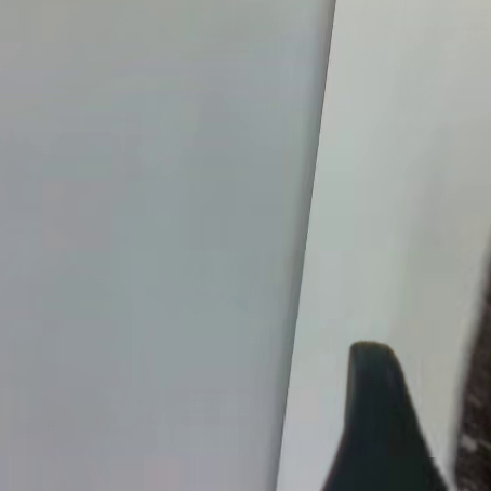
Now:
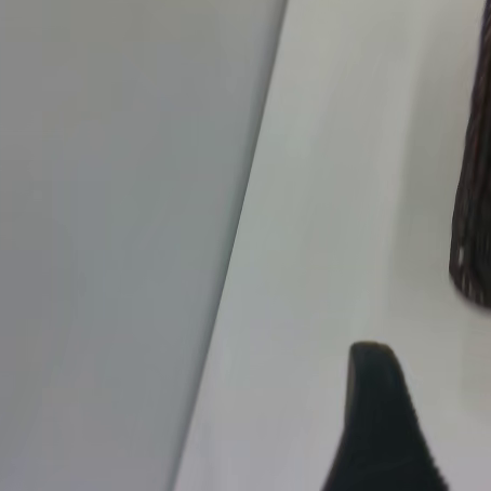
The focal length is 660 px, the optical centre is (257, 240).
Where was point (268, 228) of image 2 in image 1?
[333, 324]
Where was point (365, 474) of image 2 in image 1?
on the gripper
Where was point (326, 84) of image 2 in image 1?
[380, 158]
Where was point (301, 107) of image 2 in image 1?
[354, 185]
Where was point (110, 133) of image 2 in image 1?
[147, 242]
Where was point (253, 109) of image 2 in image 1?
[301, 191]
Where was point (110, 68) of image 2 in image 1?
[141, 172]
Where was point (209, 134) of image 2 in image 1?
[255, 225]
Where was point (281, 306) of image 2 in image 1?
hidden
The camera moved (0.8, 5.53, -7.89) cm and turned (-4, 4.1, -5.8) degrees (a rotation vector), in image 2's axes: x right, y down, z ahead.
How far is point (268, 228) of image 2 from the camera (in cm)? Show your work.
Same point in image 1: (333, 324)
Lens distortion: small
With the camera's turn undone = (333, 324) rotated by (4, -4.1, 5.8) degrees = (279, 282)
Disparity in y = 282 − 228 = 54 px
Pixels from centre = 282 − 240 = 42 px
Depth = (focal length × move down − pixels from centre × move ahead) / disparity = (660 × 5.53 − 42 × (-7.89)) / 54 = (3649.8 − (-331.38)) / 54 = 3981.18 / 54 = 73.7 cm
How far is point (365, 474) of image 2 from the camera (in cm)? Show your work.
Same point in image 1: it moves with the camera, so can't triangulate
Estimated depth ≈ 8.4 cm
